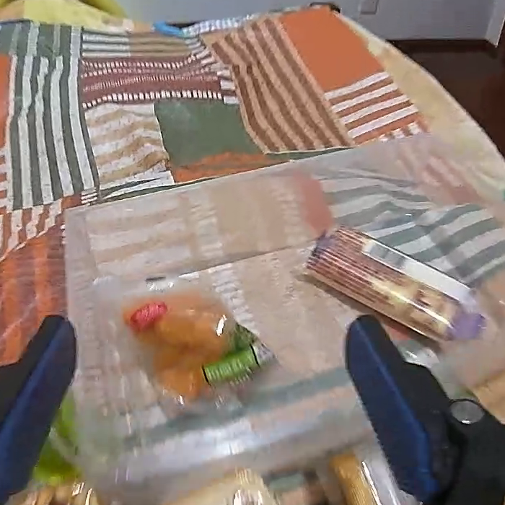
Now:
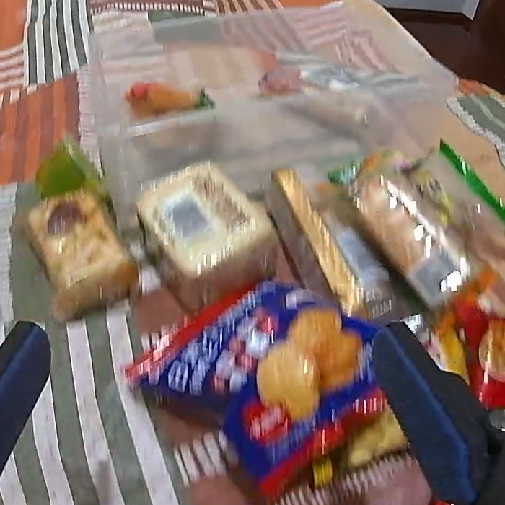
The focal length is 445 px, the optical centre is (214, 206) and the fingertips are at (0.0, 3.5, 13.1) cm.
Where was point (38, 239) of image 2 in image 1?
out of view
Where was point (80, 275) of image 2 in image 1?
out of view
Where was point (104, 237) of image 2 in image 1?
out of view
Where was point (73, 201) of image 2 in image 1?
[71, 499]
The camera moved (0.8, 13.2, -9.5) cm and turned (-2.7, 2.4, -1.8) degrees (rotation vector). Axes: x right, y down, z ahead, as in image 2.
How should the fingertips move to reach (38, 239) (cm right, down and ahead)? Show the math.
Match in image 1: out of view, so can't triangulate
Estimated depth ≈ 24.9 cm
Right of the camera ≈ -10.4 cm
Down from the camera ≈ 1.9 cm
From the fingertips = (right, down, depth) - fingertips = (-10.4, 1.9, 24.9) - (0.0, 3.5, 13.1) = (-10.4, -1.6, 11.8) cm
Between the fingers? no
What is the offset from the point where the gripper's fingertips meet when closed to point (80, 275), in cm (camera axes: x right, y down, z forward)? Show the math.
Match in image 1: out of view, so can't triangulate
Estimated depth ≈ 23.2 cm
Right of the camera ≈ -7.3 cm
Down from the camera ≈ 3.7 cm
From the fingertips = (right, down, depth) - fingertips = (-7.3, 3.7, 23.2) - (0.0, 3.5, 13.1) = (-7.3, 0.2, 10.1) cm
Between the fingers? no
